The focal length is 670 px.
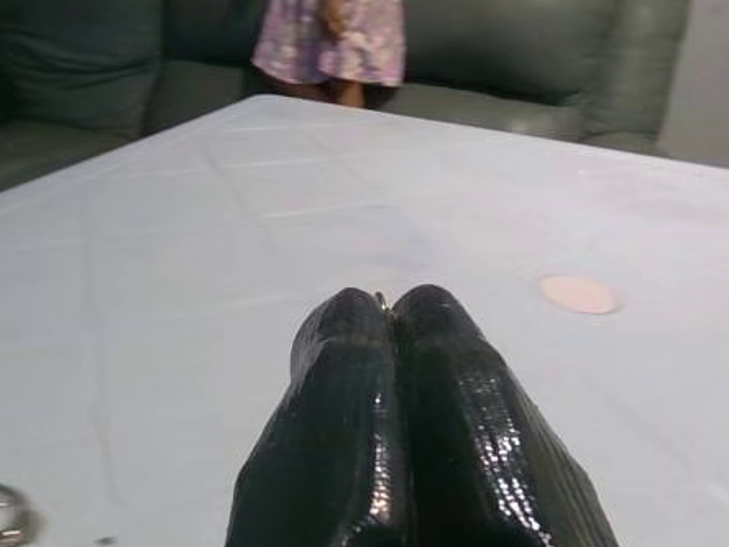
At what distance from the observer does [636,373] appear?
337mm

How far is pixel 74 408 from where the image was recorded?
26.2 cm

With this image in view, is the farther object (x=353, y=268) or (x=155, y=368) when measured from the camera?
(x=353, y=268)

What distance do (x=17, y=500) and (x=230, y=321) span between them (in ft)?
0.461

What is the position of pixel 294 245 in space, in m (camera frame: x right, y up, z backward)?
(-0.045, 0.018, -0.428)

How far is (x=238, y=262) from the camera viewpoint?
15.63 inches

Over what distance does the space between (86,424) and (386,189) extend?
344mm

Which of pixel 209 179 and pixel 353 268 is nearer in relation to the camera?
pixel 353 268

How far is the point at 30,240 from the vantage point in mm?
391

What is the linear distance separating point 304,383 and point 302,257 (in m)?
0.344

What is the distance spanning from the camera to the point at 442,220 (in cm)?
49.8

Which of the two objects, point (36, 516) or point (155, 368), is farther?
point (155, 368)

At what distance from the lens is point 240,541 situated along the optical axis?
6.0 centimetres

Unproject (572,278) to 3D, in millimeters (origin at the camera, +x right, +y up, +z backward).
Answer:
(131, -3, -429)

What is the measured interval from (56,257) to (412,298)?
13.19 inches

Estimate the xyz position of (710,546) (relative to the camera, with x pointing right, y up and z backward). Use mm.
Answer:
(120, -95, -237)

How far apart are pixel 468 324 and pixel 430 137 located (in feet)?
2.379

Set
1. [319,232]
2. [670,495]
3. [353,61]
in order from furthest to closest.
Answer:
1. [353,61]
2. [319,232]
3. [670,495]

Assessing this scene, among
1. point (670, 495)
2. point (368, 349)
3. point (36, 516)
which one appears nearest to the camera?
point (368, 349)

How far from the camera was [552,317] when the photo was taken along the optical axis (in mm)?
379

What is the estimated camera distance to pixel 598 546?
2.43 inches

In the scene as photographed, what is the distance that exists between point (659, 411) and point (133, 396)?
23.3cm

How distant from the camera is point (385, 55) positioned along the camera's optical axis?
1.397m
